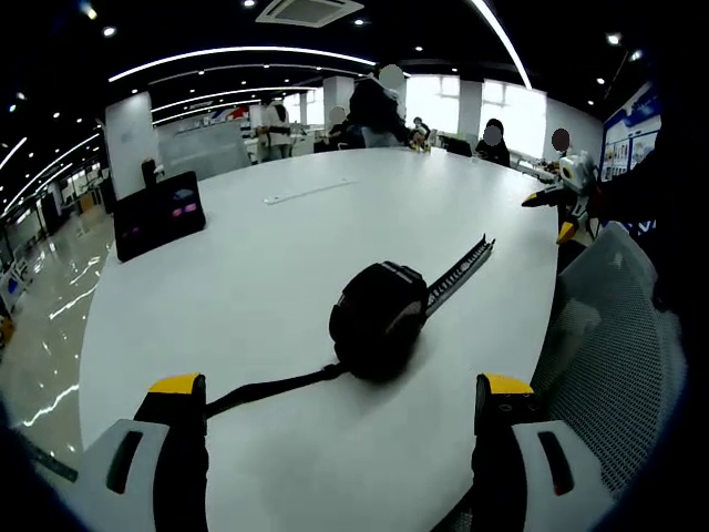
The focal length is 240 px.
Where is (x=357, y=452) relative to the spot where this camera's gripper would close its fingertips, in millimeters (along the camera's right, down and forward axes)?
(3, 78, 19)

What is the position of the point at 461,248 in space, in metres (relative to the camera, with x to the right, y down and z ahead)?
(0.198, -0.035, 0.373)

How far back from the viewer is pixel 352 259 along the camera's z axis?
0.341 metres

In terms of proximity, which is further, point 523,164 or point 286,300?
point 523,164

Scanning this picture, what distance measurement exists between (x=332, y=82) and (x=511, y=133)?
15.951 ft

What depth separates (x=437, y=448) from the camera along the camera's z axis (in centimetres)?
13.4

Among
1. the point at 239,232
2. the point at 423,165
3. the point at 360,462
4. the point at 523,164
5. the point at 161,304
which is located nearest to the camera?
the point at 360,462

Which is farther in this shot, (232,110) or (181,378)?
(232,110)

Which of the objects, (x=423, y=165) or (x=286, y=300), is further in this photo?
(x=423, y=165)

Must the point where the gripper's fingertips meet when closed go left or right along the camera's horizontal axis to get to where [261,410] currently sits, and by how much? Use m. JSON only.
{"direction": "left", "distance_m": 0.074}

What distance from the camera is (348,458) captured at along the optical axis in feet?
0.430

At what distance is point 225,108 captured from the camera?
485.4 centimetres

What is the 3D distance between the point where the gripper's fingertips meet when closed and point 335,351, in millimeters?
80

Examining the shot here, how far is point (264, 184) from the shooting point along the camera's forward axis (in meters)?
0.701

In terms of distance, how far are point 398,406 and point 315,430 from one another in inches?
2.77

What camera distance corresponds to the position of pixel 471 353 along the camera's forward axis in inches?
8.16

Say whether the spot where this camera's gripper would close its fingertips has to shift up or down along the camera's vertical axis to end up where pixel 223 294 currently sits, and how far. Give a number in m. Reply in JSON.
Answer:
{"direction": "up", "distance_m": 0.026}

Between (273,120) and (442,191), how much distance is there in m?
2.607

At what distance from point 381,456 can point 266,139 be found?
3106 mm

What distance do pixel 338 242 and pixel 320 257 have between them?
0.052 meters

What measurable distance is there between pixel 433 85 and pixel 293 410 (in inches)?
274.94

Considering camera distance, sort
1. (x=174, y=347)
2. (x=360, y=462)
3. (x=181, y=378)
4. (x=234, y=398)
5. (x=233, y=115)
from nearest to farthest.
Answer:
(x=181, y=378) < (x=360, y=462) < (x=234, y=398) < (x=174, y=347) < (x=233, y=115)

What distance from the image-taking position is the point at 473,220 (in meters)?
0.481

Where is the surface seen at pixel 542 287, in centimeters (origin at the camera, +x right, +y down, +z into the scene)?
(31.4, 3.0, 28.1)

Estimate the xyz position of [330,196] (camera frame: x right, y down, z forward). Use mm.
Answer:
(-44, -183, 574)

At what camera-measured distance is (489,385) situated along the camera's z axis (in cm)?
8.7

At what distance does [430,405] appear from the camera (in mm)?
166
